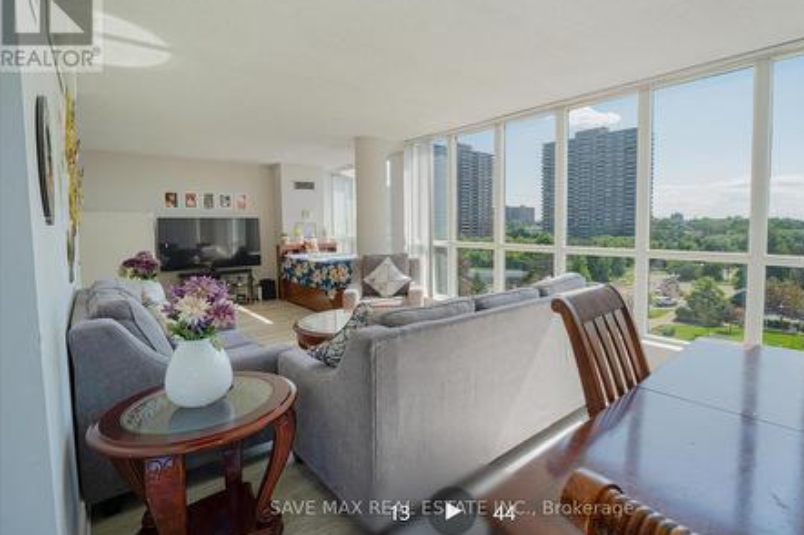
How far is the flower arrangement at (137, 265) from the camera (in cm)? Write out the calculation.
Edges: (119, 265), (160, 265)
Physical size ≈ 35.0 cm
Size in the image = 160 - 119 = 41 px
Focal length ≈ 390 px
Depth = focal length * physical size / size in the image = 390 * 35.0 / 41 = 332.9 cm
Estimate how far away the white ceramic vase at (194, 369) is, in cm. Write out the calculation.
Edges: (165, 373), (233, 373)
Physical size ≈ 25.8 cm
Size in the image = 233 - 165 = 68 px
Depth = focal length * physical size / size in the image = 390 * 25.8 / 68 = 148.0 cm
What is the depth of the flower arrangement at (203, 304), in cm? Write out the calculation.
Edges: (163, 308), (235, 308)
Physical size ≈ 27.9 cm
Size in the image = 235 - 163 = 72 px
Depth = focal length * physical size / size in the image = 390 * 27.9 / 72 = 151.1 cm
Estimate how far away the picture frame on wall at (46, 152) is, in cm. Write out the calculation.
Edges: (40, 95), (48, 225)
Physical size ≈ 34.3 cm
Size in the image = sqrt((48 - 40)^2 + (225 - 95)^2) = 130 px
Depth = focal length * physical size / size in the image = 390 * 34.3 / 130 = 102.9 cm
